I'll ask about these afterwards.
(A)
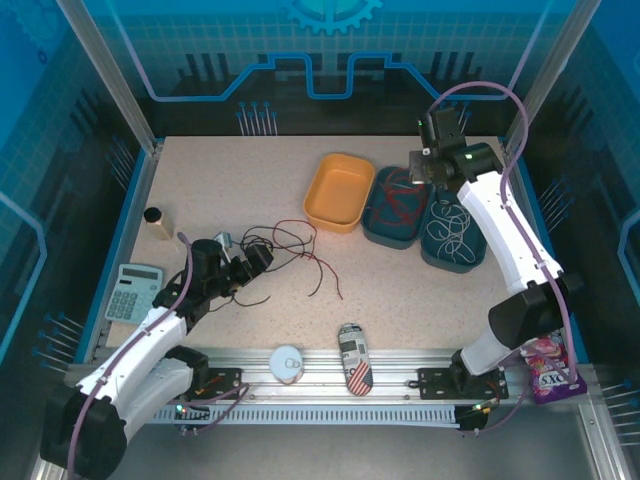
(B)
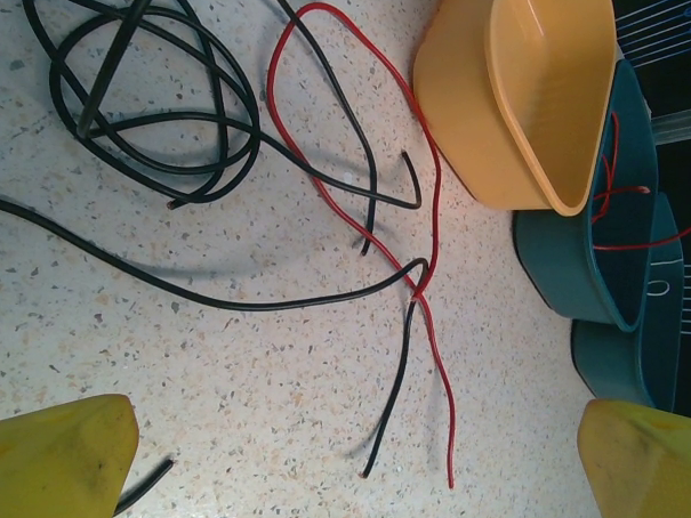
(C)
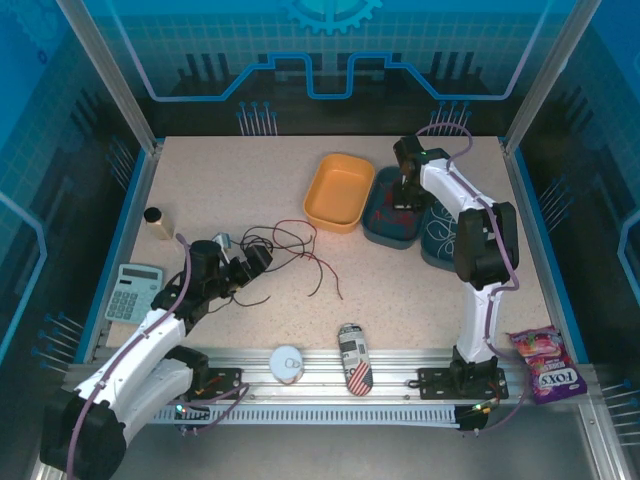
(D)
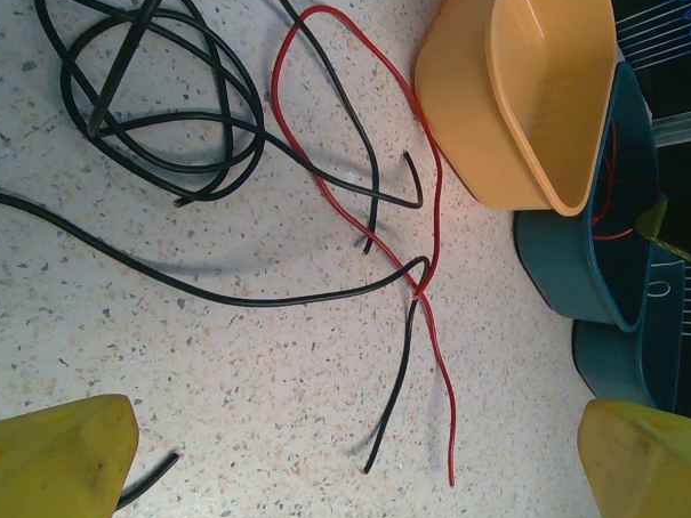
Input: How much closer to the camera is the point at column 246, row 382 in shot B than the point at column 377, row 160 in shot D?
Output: 6.8 cm.
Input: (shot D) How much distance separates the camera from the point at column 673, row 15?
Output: 58.6 cm.
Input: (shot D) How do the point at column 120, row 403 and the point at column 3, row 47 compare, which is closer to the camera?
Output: The point at column 120, row 403.
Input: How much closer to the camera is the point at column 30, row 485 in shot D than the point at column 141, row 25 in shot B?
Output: 10.2 cm.
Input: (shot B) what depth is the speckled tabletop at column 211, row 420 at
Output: 18.5 cm.
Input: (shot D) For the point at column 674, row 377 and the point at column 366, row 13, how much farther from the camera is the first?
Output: 24.3 cm.
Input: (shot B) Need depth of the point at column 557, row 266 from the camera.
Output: 35.3 cm.
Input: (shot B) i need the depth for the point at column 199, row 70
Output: 18.7 cm.
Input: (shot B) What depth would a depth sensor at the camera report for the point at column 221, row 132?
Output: 19.2 cm.
